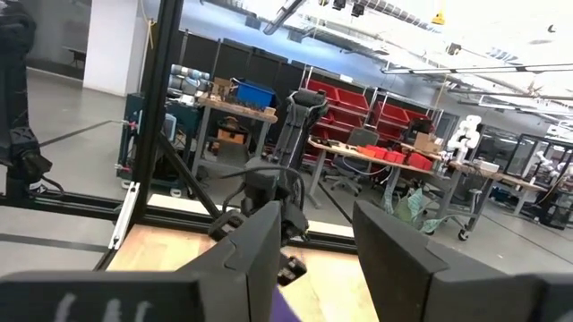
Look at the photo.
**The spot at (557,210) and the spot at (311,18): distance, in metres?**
Estimated: 5.192 metres.

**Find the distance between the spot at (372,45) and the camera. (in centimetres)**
About 512.8 centimetres.

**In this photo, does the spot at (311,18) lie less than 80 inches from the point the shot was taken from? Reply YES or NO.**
NO

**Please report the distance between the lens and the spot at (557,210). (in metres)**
The camera is 4.702 metres from the spot at (557,210).

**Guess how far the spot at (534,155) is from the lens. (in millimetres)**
That's 4780 millimetres.

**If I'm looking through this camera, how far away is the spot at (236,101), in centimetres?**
Maybe 290.8 centimetres.

